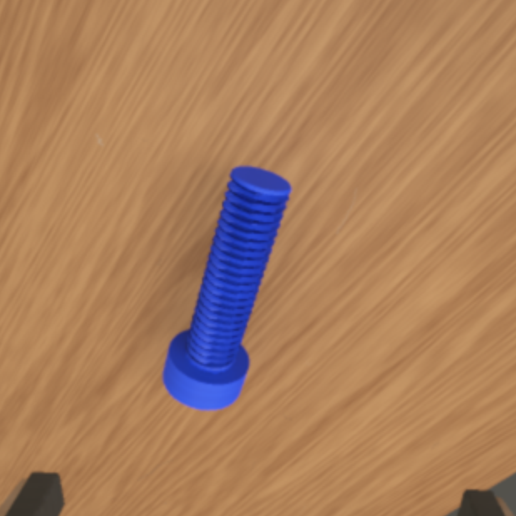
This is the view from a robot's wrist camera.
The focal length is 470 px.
- What's the distance between the gripper's fingertips and the bolt?
- 5.1 centimetres
- How far does the TCP still need to travel forward to reach the level of pixel 70,421?
- 5.5 centimetres
- How much left-right adjustment before the fingers are lined up with pixel 70,421?
- 7.3 centimetres to the left
